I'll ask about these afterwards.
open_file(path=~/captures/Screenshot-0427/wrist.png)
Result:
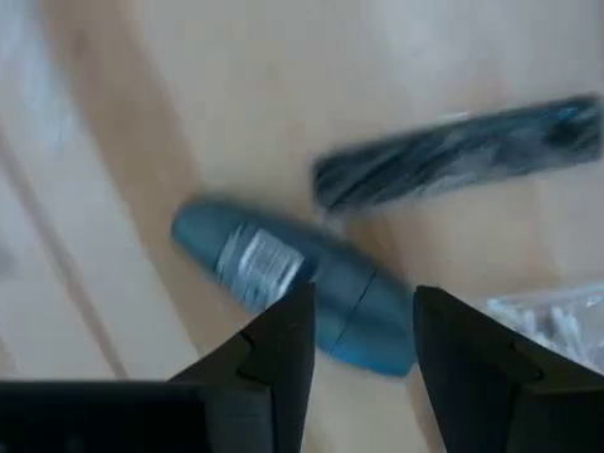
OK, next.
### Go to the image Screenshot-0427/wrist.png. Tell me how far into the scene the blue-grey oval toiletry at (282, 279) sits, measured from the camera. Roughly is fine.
158 millimetres

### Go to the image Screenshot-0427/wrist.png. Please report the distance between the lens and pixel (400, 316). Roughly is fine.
153 millimetres

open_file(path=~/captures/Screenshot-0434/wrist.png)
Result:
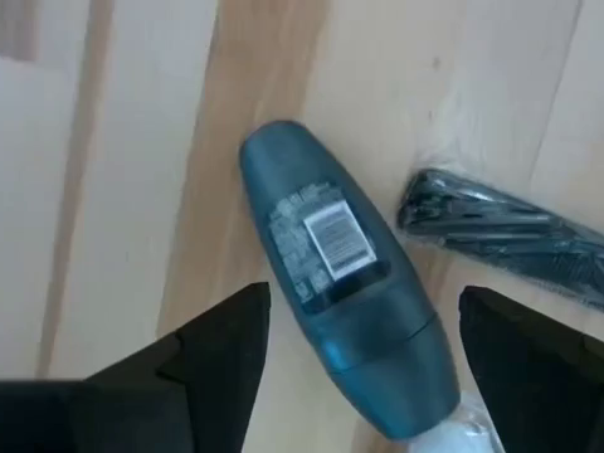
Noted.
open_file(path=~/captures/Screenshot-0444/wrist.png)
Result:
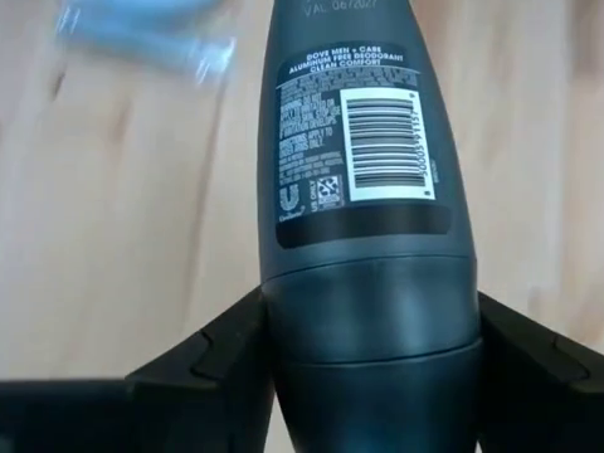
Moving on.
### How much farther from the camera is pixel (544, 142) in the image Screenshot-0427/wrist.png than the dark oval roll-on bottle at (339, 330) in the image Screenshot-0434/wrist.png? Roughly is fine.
40 millimetres

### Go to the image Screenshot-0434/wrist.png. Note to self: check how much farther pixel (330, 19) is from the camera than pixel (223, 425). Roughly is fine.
76 millimetres

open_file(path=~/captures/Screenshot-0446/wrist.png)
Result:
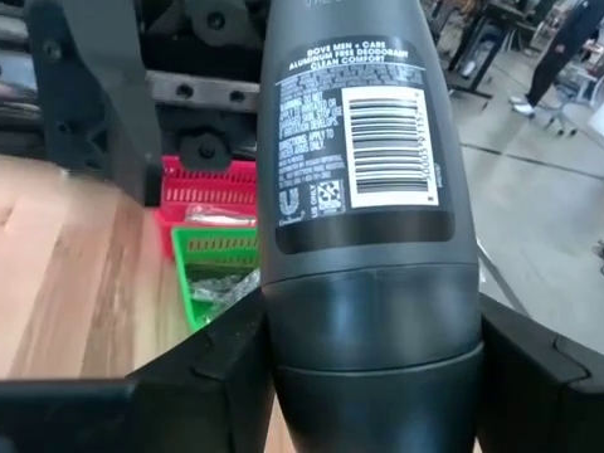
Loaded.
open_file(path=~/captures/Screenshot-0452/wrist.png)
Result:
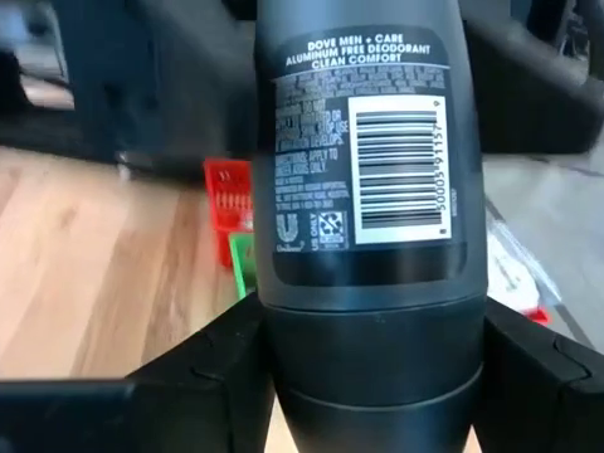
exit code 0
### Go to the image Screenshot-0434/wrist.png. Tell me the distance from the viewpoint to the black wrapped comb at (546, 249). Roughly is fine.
158 millimetres

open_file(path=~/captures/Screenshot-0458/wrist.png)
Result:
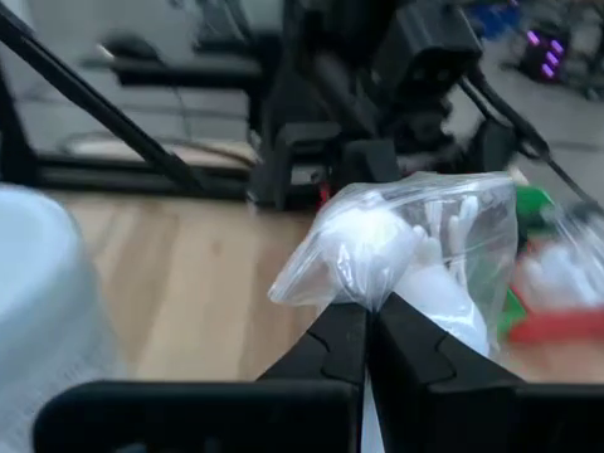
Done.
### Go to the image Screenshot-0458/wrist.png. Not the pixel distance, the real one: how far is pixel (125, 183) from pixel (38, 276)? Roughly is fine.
444 millimetres

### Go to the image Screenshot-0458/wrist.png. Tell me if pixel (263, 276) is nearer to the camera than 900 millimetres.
yep

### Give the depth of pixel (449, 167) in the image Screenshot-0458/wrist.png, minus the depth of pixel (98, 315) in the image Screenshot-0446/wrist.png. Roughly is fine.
-86 millimetres

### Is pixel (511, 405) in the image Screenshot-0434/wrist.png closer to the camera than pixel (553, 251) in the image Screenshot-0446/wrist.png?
yep

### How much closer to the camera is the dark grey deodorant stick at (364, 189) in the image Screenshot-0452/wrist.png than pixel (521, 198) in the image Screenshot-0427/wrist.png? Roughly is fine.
108 millimetres

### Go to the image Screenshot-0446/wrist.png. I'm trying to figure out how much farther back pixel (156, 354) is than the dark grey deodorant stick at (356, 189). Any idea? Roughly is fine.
269 millimetres

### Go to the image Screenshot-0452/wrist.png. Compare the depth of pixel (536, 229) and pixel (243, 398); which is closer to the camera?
pixel (243, 398)

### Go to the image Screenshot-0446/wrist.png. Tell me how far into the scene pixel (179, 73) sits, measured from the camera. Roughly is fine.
158 millimetres

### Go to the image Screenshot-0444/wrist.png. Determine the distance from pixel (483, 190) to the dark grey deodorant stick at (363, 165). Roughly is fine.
199 millimetres

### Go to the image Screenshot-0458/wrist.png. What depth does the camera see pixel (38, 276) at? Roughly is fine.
158 millimetres

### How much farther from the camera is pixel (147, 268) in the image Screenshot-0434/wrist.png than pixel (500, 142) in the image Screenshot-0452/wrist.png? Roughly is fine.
79 millimetres

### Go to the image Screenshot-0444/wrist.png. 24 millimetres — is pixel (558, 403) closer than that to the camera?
nope

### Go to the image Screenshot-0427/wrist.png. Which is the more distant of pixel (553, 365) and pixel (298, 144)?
pixel (298, 144)

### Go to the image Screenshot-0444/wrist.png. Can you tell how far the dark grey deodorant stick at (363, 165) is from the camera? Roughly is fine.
74 millimetres

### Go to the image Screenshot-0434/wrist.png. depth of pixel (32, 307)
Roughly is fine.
166 millimetres

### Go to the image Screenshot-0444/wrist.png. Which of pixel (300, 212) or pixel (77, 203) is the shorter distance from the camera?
pixel (300, 212)

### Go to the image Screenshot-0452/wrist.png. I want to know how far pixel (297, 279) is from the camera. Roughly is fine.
75 millimetres

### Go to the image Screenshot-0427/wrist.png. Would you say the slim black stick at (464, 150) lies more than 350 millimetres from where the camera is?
nope

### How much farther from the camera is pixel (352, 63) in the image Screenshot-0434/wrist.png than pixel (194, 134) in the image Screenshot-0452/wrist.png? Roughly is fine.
87 millimetres

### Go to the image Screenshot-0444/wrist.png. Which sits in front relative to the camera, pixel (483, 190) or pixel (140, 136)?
pixel (140, 136)

